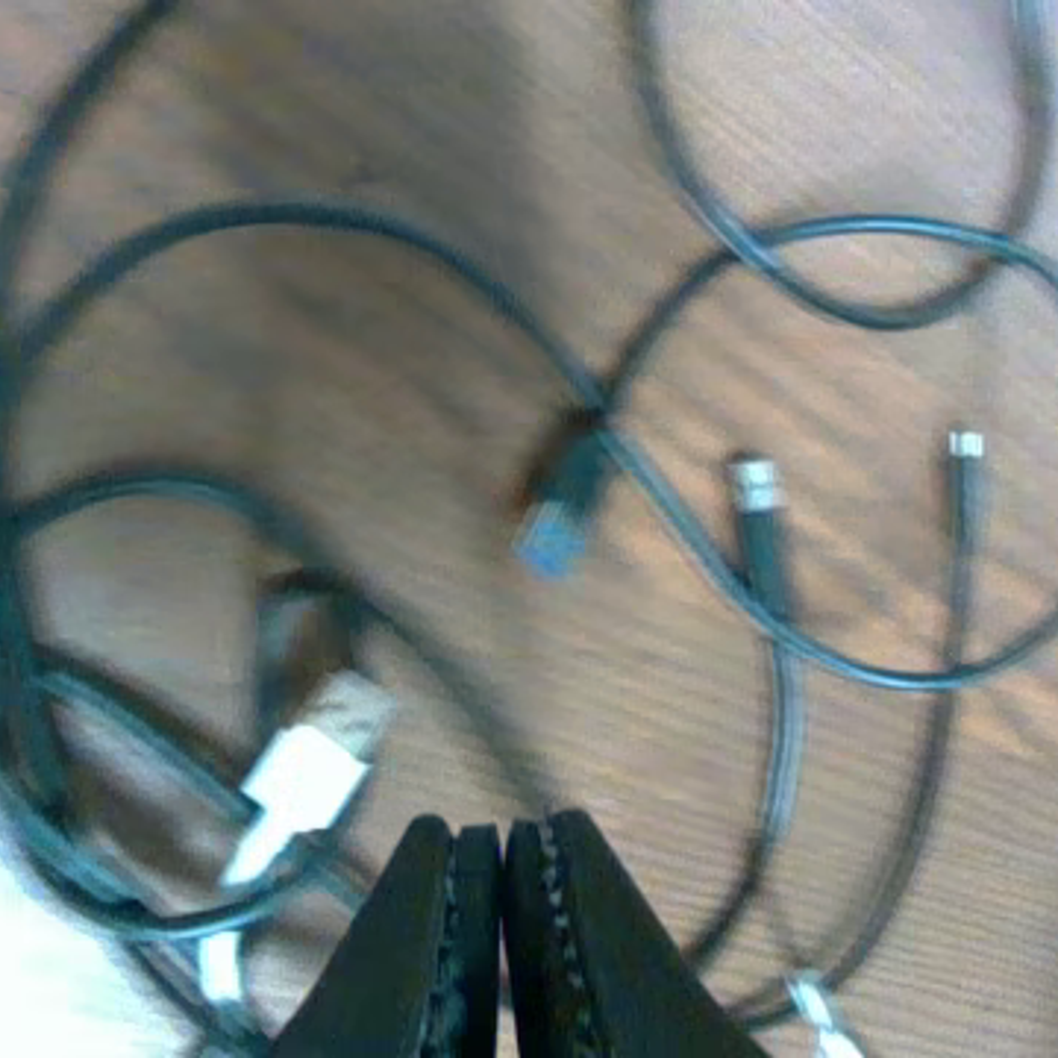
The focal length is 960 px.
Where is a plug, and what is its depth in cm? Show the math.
Location: (571, 474)
Opposite edges: (529, 482), (598, 507)
Apparent span = √((598 − 529)² + (507 − 482)²) = 73 px
True span ≈ 1.7 cm
Depth = focal length × true span ÷ apparent span = 960 × 1.7 ÷ 73 = 22.4 cm
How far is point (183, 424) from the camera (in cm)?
18.2
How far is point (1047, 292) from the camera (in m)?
0.301
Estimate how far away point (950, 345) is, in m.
0.280
